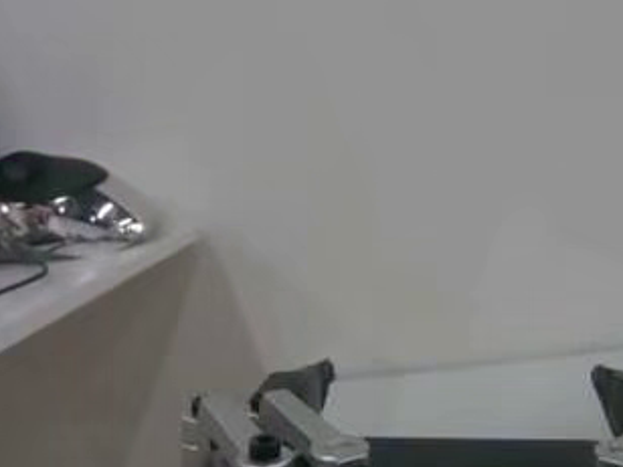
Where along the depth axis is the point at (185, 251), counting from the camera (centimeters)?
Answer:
The depth is 76.5 cm.
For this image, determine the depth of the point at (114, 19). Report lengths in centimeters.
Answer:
I'd say 73.9 cm.
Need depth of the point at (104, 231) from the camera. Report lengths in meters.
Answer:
0.716 m, roughly.
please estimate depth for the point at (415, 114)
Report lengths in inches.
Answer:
Somewhere near 26.4 in.
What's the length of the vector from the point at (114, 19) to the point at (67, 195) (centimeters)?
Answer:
Close to 19.1 cm.
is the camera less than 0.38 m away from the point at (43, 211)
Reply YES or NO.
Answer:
NO.
